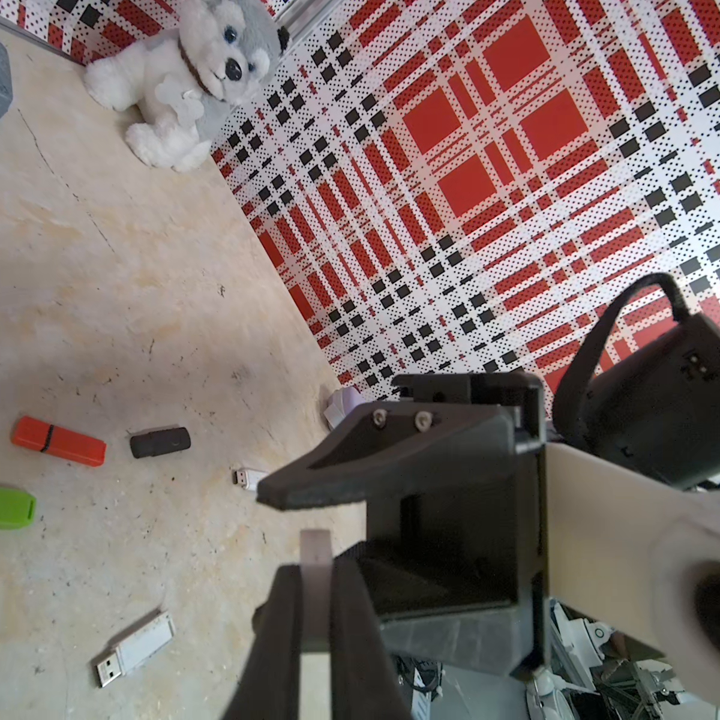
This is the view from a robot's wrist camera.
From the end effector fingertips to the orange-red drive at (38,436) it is 0.240 m.
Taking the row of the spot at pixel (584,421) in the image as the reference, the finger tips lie below it.
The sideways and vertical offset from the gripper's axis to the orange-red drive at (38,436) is 0.177 m to the left and 0.072 m down.
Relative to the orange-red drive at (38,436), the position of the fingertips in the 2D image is lower.
